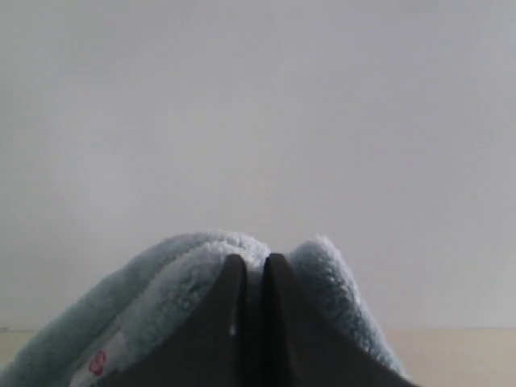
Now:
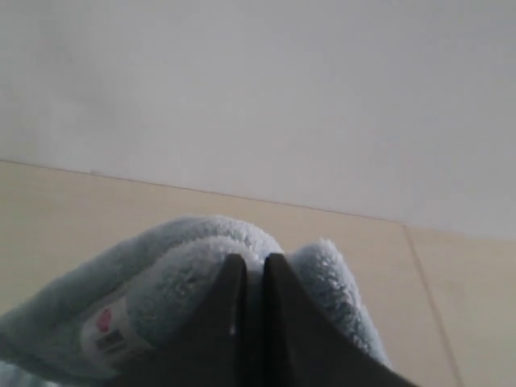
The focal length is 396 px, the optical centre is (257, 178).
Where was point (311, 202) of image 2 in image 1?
hidden
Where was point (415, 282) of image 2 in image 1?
out of view
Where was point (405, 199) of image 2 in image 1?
hidden
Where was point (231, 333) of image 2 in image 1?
on the gripper
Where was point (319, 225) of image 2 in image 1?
hidden
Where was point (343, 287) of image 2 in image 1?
moved
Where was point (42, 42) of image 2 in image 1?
out of view
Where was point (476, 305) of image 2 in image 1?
out of view
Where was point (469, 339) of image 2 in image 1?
out of view
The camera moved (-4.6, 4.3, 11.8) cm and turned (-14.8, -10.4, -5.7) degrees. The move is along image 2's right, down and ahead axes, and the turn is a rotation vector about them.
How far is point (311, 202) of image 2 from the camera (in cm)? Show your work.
Match in image 1: hidden, so can't triangulate
Depth ~ 72.4 cm
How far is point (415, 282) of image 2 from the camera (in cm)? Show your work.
Match in image 1: out of view, so can't triangulate
Depth ~ 63.8 cm
